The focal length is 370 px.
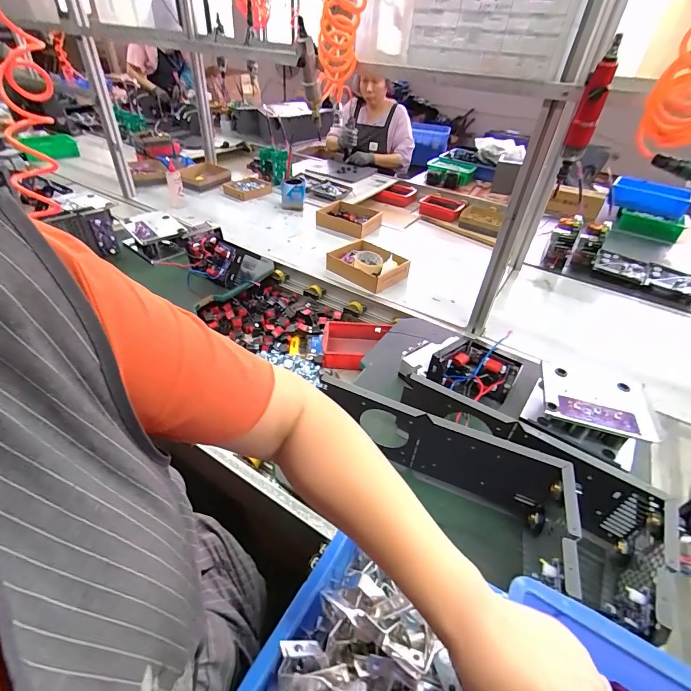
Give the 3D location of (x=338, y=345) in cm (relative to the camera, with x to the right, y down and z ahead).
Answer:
(-1.9, 0.1, 106.1)

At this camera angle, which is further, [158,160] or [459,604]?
[158,160]

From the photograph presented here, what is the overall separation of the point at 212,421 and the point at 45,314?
120 mm

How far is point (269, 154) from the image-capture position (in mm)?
1768

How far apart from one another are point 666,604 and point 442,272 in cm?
125.3

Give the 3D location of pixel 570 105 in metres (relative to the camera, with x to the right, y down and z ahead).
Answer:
(0.389, -0.416, 0.649)

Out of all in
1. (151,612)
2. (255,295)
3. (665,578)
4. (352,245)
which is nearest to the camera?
(151,612)

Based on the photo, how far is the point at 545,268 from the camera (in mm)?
1313

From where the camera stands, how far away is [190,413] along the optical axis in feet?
0.821

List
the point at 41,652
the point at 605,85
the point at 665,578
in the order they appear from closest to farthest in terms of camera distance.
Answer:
1. the point at 41,652
2. the point at 665,578
3. the point at 605,85

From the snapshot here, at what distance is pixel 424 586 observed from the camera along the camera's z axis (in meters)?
0.254

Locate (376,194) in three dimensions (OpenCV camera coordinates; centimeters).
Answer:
(15.7, -76.8, 191.1)

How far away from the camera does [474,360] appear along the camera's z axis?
0.803 meters

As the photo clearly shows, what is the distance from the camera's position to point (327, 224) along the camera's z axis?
1444 millimetres

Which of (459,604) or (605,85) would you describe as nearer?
(459,604)

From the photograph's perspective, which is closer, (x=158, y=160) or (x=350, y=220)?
(x=350, y=220)

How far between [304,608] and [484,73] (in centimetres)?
91.7

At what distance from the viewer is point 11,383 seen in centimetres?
17.4

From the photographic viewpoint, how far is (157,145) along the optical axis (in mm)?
1787

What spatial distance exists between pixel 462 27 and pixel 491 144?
1.668 meters

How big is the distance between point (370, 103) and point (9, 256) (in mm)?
2234

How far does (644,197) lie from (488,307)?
128.8 cm

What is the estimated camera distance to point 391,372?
84.1 centimetres
